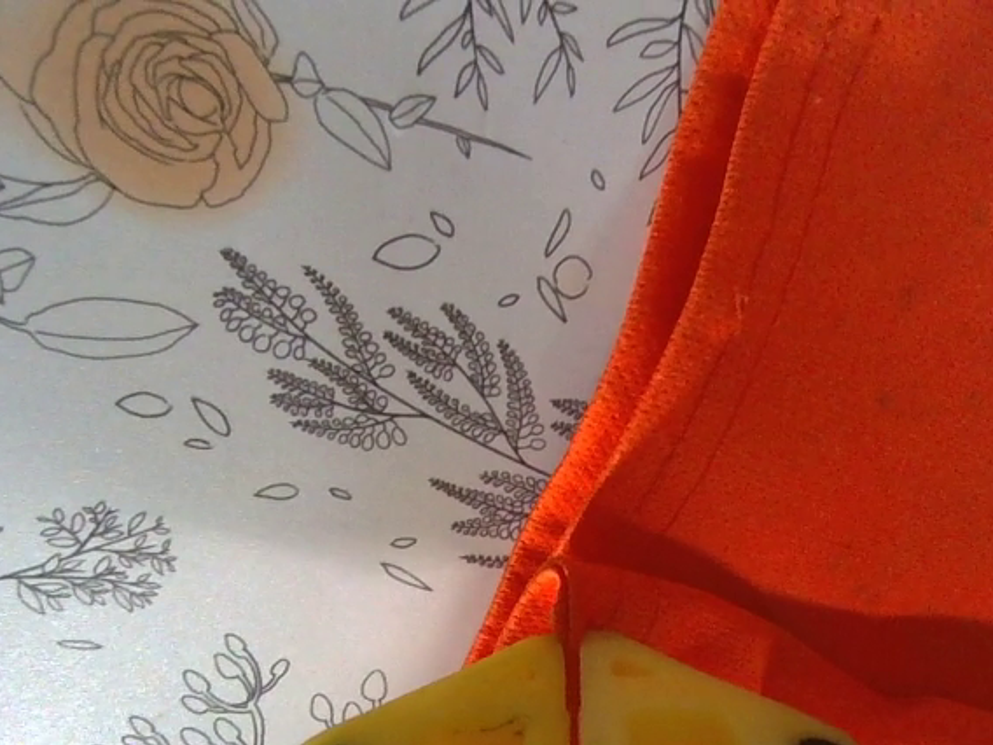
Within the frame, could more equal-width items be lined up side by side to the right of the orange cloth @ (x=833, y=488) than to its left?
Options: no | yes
no
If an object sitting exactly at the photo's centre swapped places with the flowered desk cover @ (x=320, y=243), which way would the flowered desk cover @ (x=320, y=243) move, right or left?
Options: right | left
right
